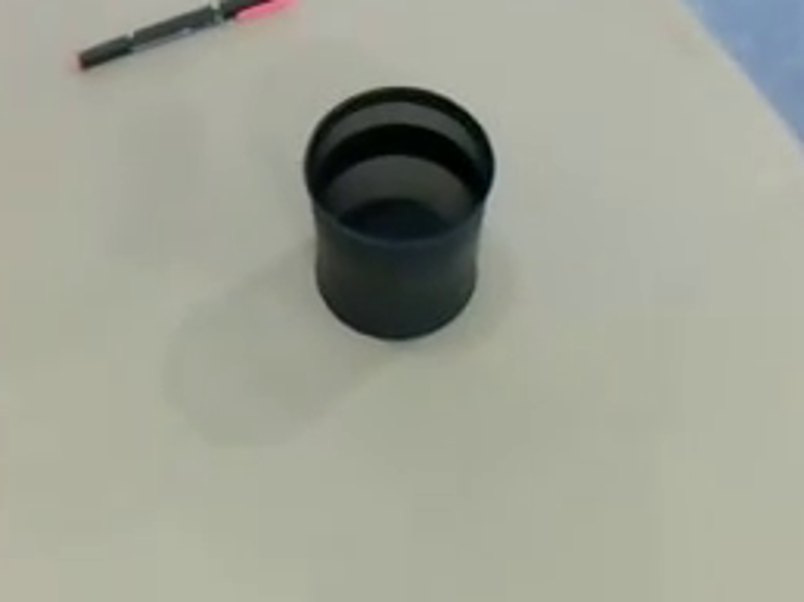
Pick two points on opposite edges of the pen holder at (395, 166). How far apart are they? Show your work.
True size ≈ 12.1 cm
Opposite edges: (371, 336), (411, 88)
Size in pixels = √((411 − 371)² + (336 − 88)²) = 251 px
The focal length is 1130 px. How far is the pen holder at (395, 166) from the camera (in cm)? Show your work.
Depth = focal length × true size / size in pixels = 1130 × 12.1 / 251 = 54.5 cm
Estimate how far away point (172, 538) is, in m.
0.521
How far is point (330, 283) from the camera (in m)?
0.538
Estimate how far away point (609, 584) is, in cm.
50.9
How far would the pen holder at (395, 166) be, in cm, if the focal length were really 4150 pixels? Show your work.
Depth = focal length × true size / size in pixels = 4150 × 12.1 / 251 = 200.1 cm
